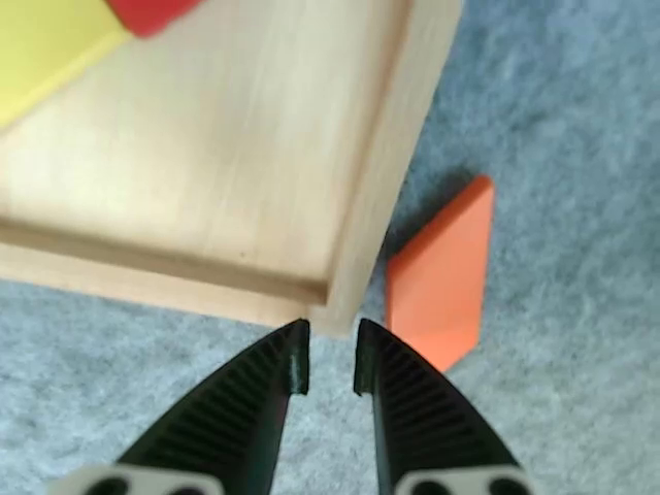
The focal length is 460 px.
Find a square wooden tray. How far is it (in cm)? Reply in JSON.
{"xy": [206, 195], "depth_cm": 11.4}
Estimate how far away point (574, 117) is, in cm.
11.5
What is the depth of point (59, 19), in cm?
9.0
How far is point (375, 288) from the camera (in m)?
0.133
